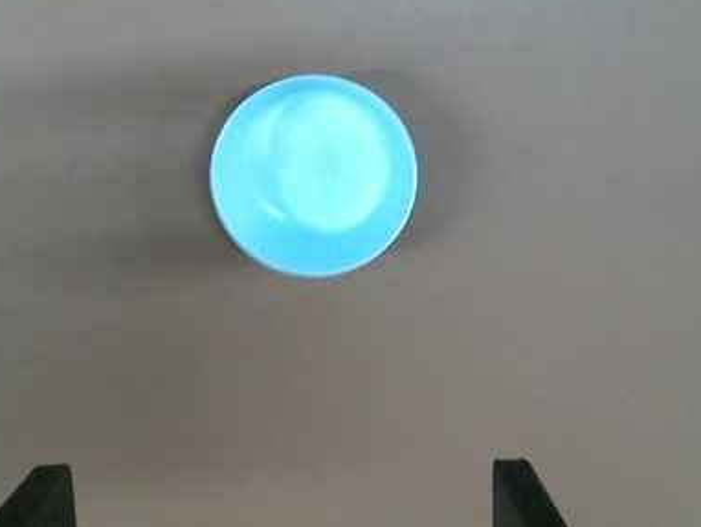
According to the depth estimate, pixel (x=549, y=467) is 53.1 cm from the camera.
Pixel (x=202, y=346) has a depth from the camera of 50.0 cm.
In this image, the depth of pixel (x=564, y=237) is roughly 47.0 cm.
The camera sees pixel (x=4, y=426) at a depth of 52.3 cm.
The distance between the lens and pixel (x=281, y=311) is 49.0 cm.
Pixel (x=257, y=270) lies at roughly 48.0 cm from the camera.
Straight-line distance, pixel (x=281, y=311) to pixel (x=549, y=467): 22.8 cm.
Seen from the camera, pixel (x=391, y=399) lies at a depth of 51.3 cm.
